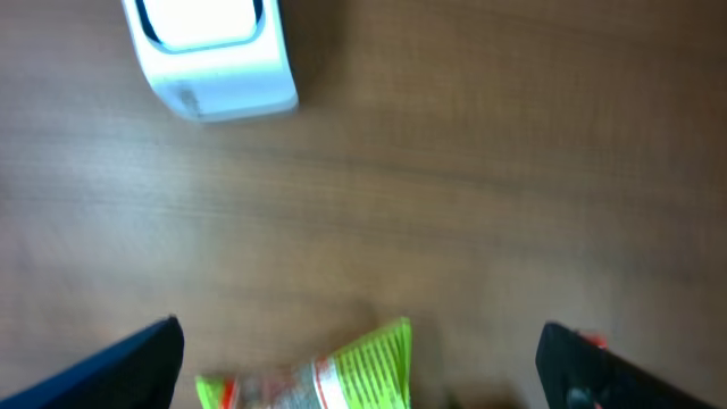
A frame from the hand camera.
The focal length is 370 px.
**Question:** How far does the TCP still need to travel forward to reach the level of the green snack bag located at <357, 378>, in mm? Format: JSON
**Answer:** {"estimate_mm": 88}

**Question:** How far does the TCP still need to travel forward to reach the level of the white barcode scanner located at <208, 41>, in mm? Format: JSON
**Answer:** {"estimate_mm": 163}

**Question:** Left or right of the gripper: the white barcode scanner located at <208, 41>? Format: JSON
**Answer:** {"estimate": "left"}

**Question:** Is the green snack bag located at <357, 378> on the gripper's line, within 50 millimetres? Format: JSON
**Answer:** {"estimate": false}

